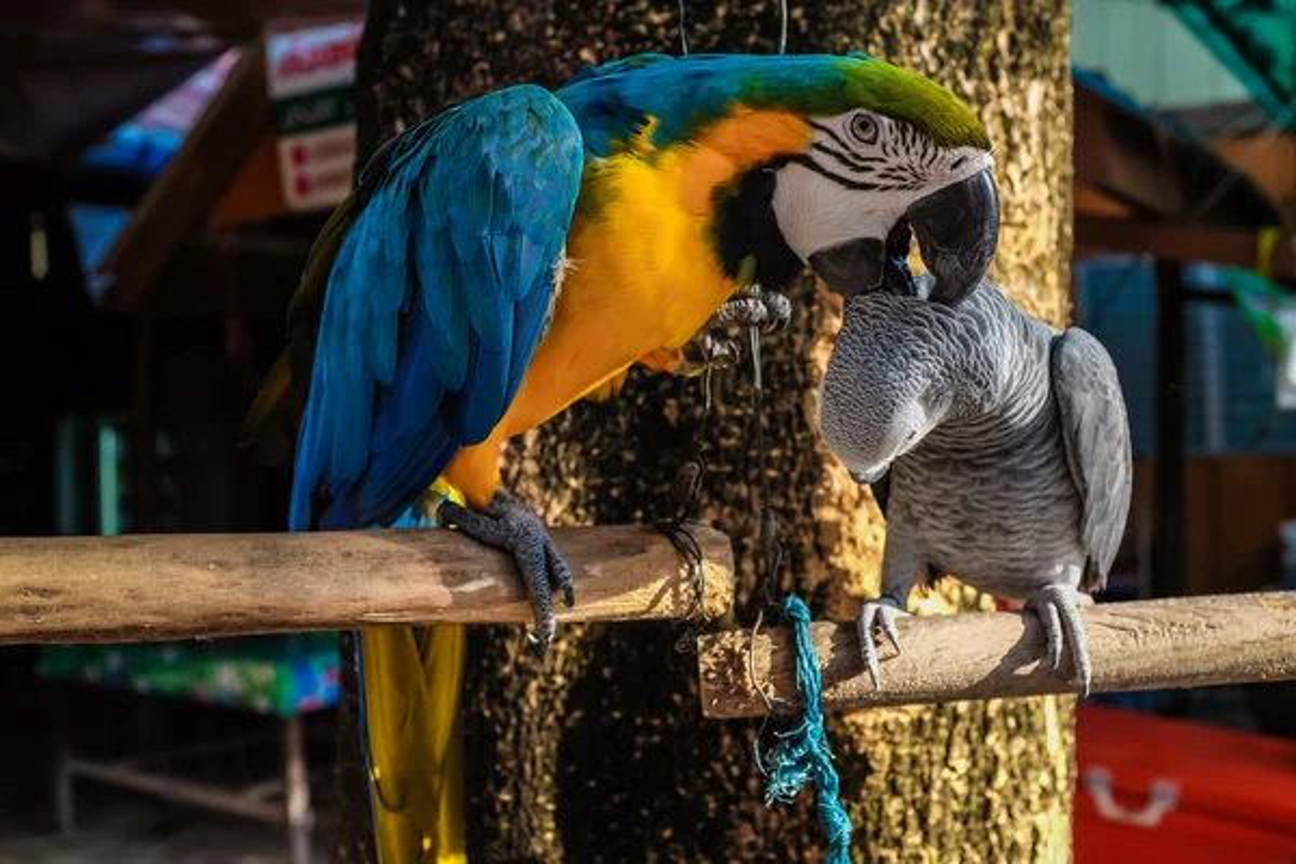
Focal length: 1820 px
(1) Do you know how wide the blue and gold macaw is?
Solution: It measures about 0.203 metres.
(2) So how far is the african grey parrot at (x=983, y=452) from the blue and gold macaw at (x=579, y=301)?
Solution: ~0.292 metres
